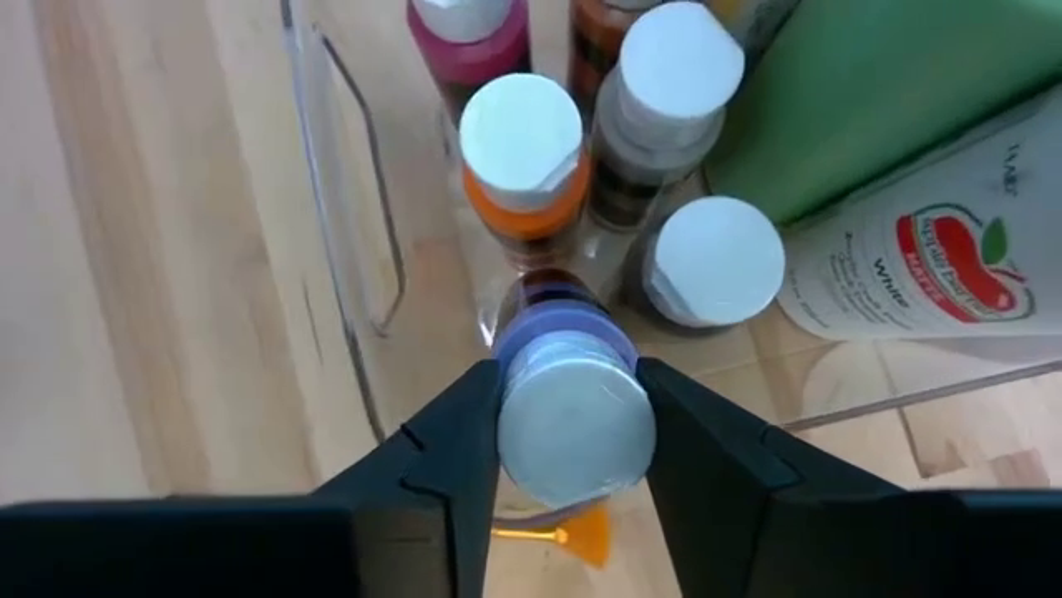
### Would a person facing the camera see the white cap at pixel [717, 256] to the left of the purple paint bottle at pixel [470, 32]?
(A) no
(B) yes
B

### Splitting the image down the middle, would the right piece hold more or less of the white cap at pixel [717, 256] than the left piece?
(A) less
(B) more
B

